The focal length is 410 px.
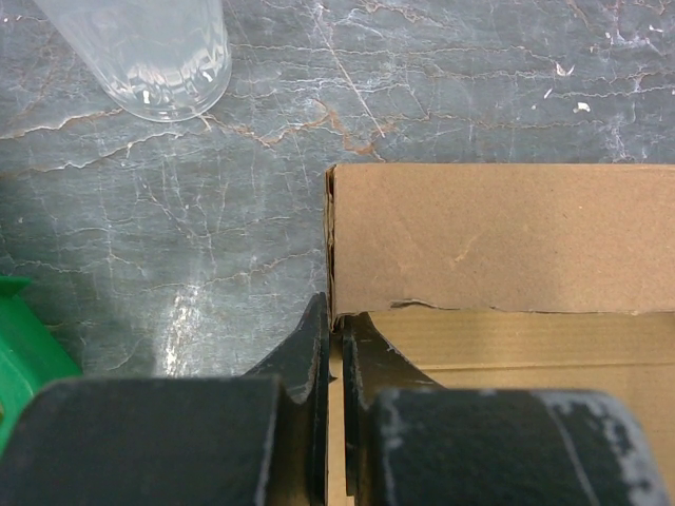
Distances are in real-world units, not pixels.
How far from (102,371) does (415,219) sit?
16.1 cm

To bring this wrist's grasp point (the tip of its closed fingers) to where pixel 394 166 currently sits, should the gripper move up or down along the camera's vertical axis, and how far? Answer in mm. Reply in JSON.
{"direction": "up", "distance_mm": 46}

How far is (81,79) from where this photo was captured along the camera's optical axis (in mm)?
201

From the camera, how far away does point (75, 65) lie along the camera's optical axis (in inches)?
7.95

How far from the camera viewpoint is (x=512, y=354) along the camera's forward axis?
200 millimetres

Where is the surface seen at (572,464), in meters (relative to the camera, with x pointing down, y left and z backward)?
(0.015, -0.017, -0.030)

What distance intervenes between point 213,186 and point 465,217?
135 mm

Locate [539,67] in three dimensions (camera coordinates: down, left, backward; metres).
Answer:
(-0.108, -0.114, -0.239)

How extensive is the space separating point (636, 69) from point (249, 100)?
0.759 feet

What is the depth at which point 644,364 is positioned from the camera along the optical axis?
20.2 centimetres

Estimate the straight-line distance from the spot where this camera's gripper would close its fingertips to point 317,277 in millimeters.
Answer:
58

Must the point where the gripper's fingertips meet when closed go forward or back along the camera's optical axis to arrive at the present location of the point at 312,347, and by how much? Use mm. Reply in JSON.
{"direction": "back", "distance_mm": 51}

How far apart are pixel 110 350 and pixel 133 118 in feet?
0.368

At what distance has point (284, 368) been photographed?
0.084 m

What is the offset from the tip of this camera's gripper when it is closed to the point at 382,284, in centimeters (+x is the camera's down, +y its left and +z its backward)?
(-1.2, -1.2, 4.3)

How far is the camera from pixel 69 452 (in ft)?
0.100

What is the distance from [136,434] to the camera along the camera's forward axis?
31 mm

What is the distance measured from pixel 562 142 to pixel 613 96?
4.7cm

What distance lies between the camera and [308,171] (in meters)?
0.212

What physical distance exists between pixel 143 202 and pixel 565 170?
179 mm

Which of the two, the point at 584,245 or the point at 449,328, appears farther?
the point at 449,328

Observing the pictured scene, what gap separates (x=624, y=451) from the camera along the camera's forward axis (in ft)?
0.100

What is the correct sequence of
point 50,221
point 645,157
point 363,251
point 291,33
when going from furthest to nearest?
point 645,157 → point 291,33 → point 50,221 → point 363,251

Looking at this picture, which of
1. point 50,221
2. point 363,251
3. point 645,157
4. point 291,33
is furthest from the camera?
point 645,157

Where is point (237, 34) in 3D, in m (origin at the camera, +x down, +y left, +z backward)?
(-0.115, 0.056, -0.215)

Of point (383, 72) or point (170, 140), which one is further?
point (383, 72)

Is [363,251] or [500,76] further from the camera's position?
[500,76]
